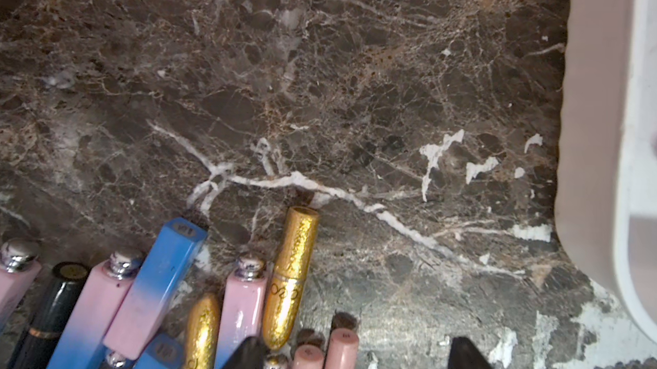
**Relative to the marble, is a rightward gripper move in the camera view a move away from or toward it?**
away from

**Ranked by vertical place in the image, with rank 1 nearest the top edge, which of the gold lipstick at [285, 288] or the marble has the lower-numbered rank?**
the marble

**If you slide a card upward over the picture from the bottom, which of the gold lipstick or the marble disappears later?**
the marble

**If the gripper and the marble were listed in the camera's left-to-right order, would the marble come first?**
yes

